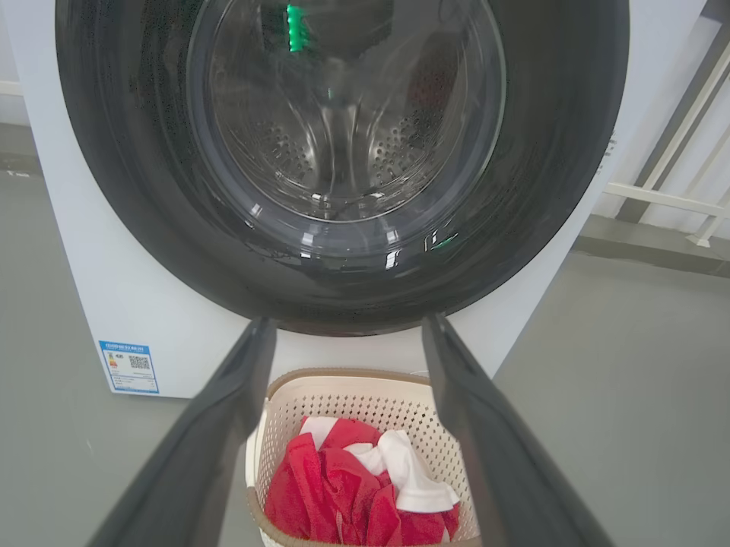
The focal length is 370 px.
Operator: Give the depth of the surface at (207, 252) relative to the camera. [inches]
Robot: 15.0 inches
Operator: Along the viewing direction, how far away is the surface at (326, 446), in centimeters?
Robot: 49.6 centimeters
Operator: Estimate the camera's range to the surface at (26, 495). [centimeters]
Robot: 44.4 centimeters
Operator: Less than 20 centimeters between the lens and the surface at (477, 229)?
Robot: No
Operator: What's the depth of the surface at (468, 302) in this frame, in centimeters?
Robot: 43.7 centimeters
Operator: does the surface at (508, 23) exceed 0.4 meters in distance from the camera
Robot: No
